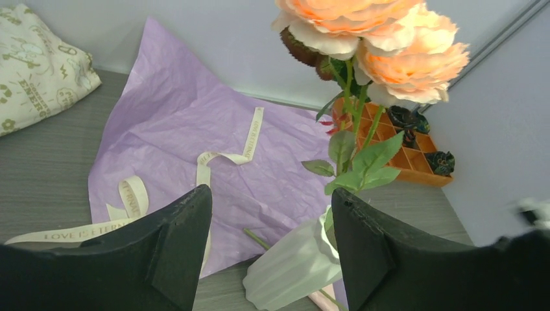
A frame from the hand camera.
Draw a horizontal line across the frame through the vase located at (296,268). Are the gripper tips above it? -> yes
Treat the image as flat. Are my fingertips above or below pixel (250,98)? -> below
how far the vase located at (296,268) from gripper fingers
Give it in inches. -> 8.5
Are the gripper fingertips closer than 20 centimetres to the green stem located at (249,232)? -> no
